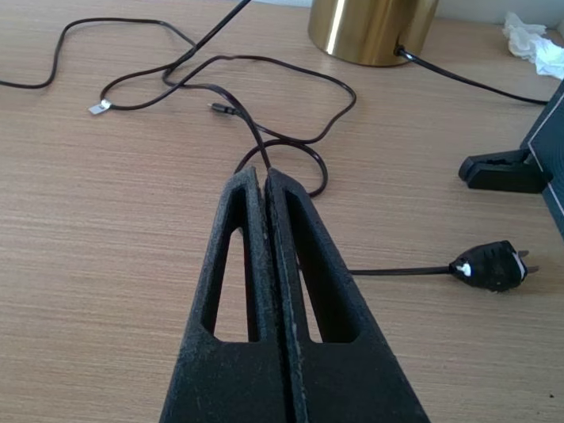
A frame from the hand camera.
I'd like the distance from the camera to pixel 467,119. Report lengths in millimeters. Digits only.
483
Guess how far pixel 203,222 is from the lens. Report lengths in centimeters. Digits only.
35.5
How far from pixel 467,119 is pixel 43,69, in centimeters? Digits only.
38.9
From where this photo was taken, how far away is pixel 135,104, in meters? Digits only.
0.430
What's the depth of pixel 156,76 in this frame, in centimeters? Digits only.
46.1
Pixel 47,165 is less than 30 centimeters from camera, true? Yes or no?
No
